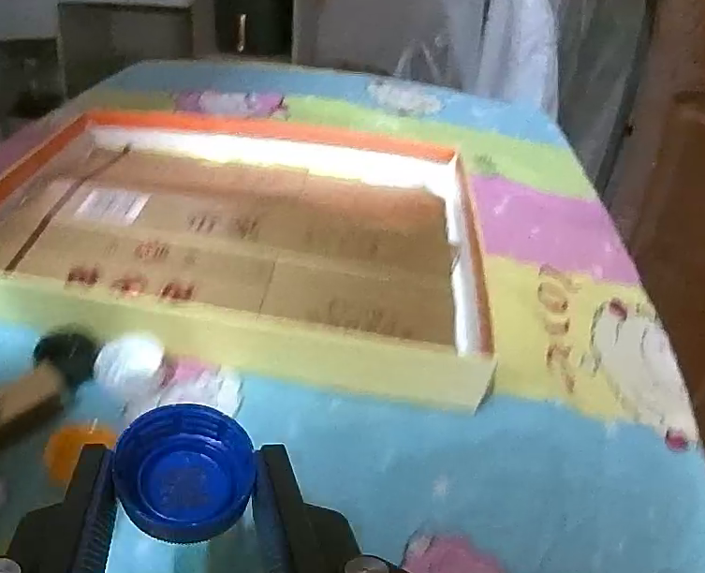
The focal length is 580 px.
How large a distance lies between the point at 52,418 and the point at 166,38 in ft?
6.436

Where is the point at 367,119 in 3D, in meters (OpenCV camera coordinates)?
(0.020, -0.161, 0.550)

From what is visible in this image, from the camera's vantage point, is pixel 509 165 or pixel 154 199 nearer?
pixel 154 199

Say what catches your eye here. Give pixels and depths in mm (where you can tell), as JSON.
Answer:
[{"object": "wooden block", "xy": [3, 416], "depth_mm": 197}, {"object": "small orange cap", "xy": [70, 450]}, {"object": "white cap", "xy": [129, 364], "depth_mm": 238}, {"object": "blue bottle cap", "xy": [185, 486], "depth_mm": 110}, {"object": "black cap", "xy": [64, 350], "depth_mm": 237}]

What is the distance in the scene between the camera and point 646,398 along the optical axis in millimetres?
287

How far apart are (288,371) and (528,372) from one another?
125mm

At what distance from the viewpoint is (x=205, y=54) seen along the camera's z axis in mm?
1746

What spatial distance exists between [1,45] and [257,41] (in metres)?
0.979

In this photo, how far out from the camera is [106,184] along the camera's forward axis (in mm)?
374

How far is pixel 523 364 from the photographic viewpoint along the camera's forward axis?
0.958 ft

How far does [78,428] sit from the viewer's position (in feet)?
0.672

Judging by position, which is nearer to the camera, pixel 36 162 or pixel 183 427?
pixel 183 427

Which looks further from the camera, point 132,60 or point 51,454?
point 132,60

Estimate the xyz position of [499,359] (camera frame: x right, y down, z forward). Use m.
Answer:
(0.077, 0.036, 0.292)

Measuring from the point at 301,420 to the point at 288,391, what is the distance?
1.7cm

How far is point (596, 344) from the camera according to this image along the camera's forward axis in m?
0.316

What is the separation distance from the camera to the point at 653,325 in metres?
0.343

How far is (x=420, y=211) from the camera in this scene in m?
0.395
